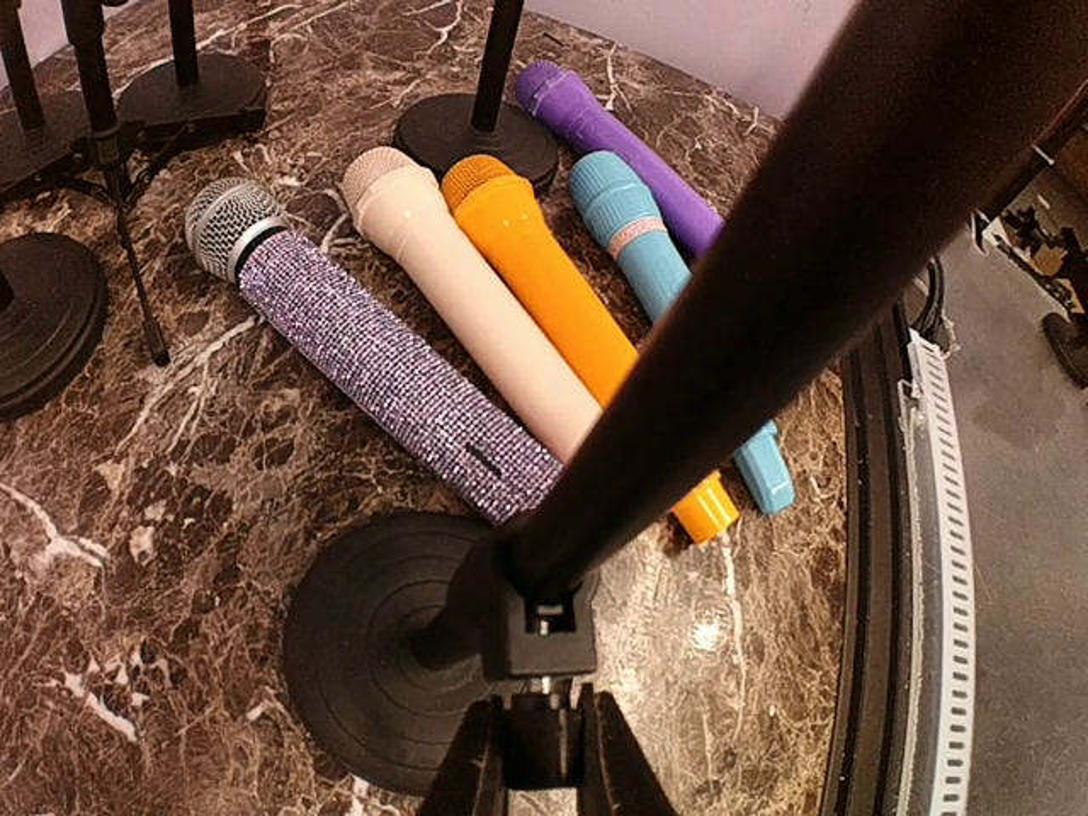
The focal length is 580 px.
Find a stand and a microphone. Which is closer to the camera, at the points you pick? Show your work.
Stand: at (447, 128), depth: about 34.3 cm
Microphone: at (240, 238), depth: about 23.0 cm
Comparison: 23.0 < 34.3
Answer: microphone
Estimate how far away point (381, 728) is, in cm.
18.0
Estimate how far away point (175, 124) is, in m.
0.275
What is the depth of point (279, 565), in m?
0.213
